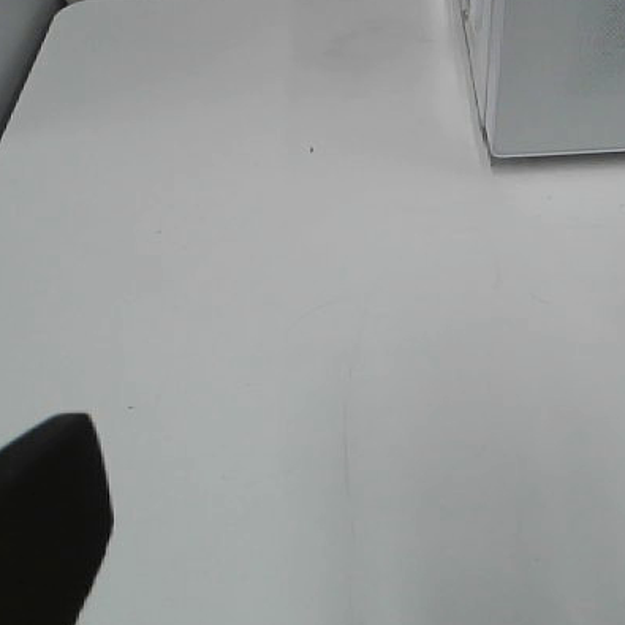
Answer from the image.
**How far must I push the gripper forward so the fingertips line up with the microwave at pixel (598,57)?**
0.386 m from the fingertips.

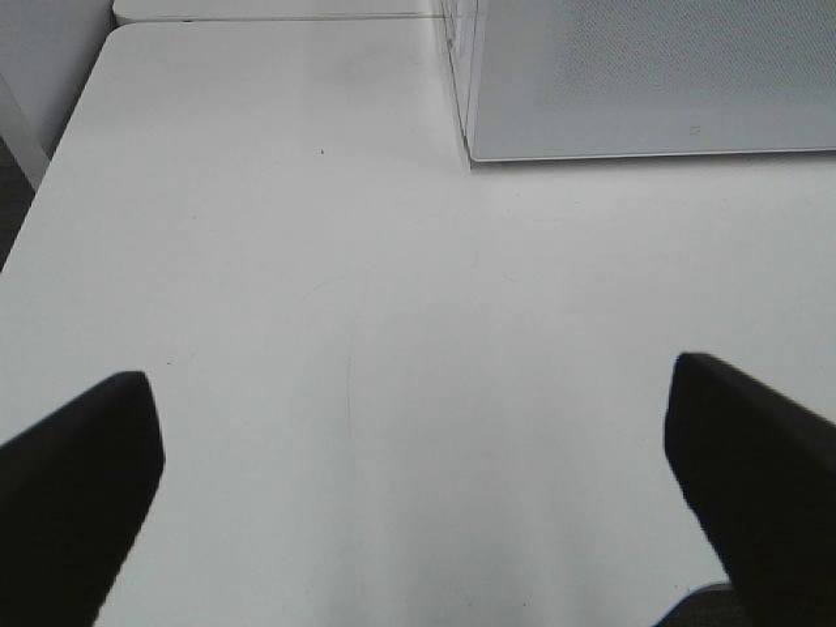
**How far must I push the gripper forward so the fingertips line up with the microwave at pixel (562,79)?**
0.388 m from the fingertips.

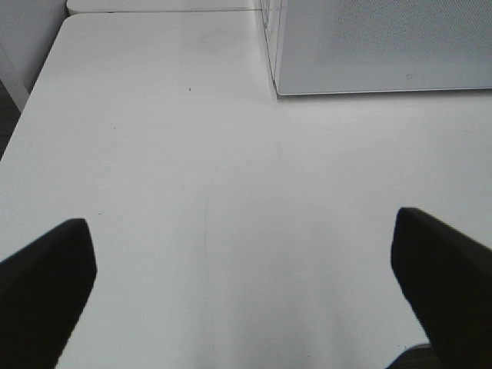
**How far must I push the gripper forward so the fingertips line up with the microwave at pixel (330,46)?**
0.389 m from the fingertips.

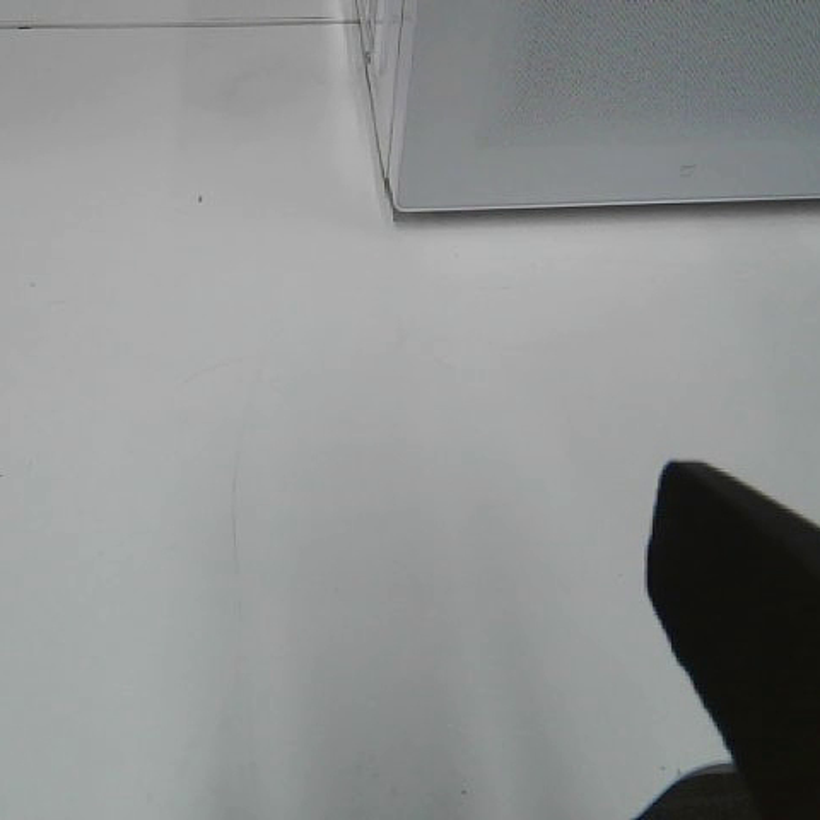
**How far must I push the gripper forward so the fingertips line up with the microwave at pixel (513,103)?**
0.389 m from the fingertips.

